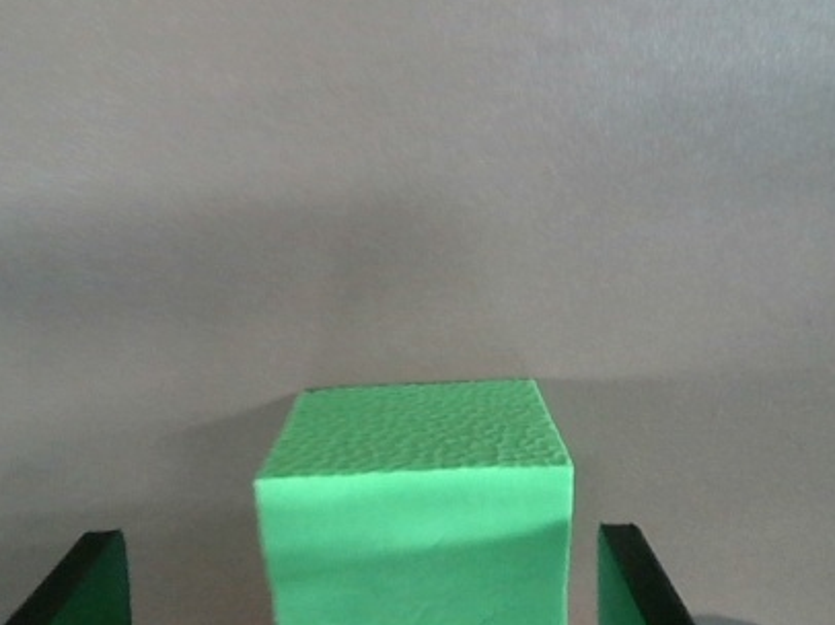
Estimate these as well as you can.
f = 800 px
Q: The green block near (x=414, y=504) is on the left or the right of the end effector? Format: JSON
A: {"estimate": "right"}
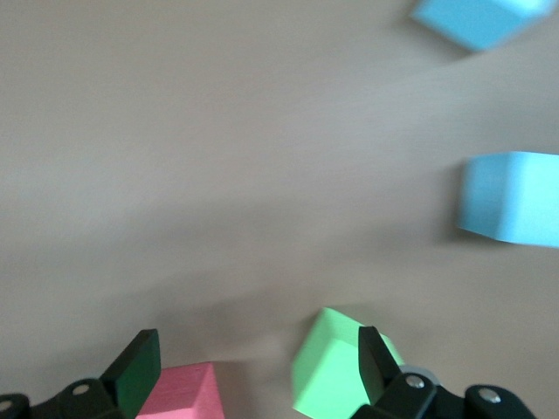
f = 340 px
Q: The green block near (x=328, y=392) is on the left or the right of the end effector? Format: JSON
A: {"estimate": "right"}
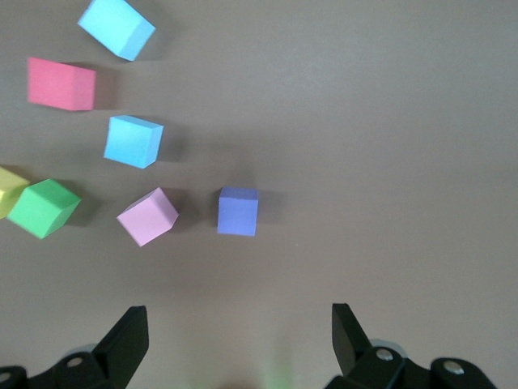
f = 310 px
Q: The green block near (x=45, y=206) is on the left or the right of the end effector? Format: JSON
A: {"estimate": "left"}
